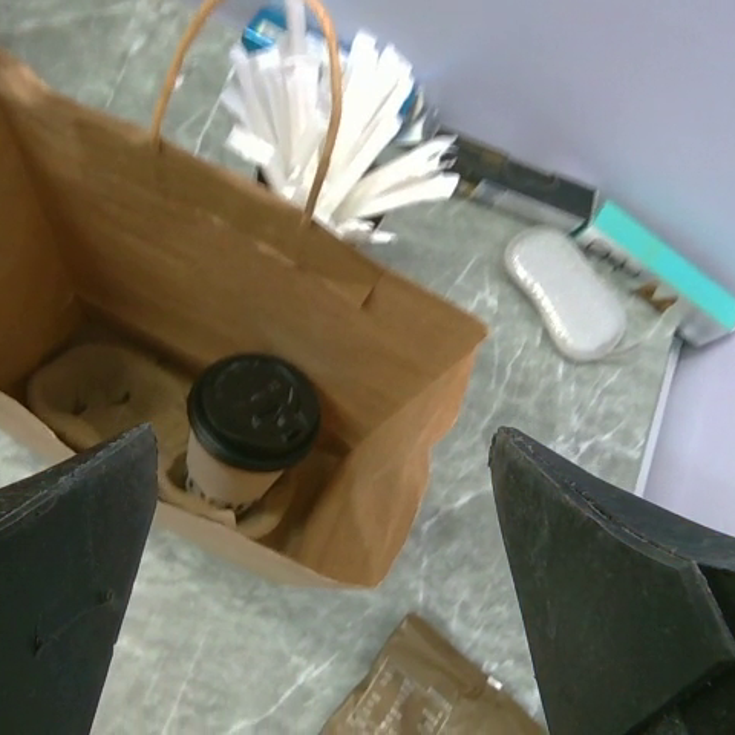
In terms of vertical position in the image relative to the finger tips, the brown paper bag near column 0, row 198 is further up.
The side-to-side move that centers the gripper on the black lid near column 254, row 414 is 6 cm to the left.
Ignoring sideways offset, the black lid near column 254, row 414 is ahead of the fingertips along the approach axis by 14 cm.
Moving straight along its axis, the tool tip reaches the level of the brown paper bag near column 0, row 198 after 20 cm.
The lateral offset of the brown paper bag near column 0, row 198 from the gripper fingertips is 19 cm to the left.
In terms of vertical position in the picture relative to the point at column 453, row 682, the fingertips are further up.
